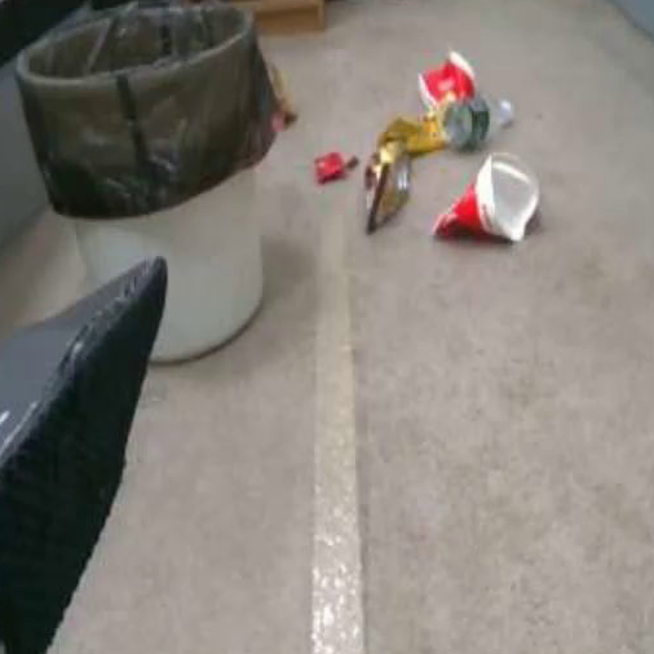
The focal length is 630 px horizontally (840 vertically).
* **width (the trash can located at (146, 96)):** 22.4 cm.
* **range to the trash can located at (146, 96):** 58.6 cm.
